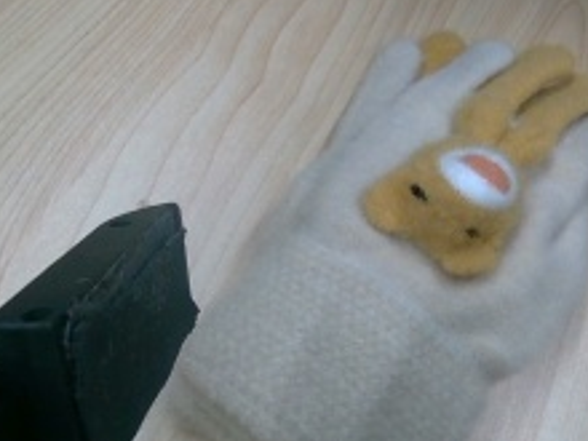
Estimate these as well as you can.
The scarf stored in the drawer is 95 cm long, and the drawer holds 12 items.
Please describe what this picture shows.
A pale knitted glove decorated with a yellowish-brown animal face lies on a light wood-grain surface, with a dark gripper part visible at the lower left.
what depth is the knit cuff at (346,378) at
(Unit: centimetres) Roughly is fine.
about 14cm
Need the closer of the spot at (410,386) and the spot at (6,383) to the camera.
the spot at (6,383)
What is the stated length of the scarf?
95 cm
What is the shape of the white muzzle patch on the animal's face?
Roughly oval
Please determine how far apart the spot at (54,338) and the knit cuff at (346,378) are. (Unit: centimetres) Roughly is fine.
about 9cm
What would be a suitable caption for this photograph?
Animal-face glove on a wooden surface
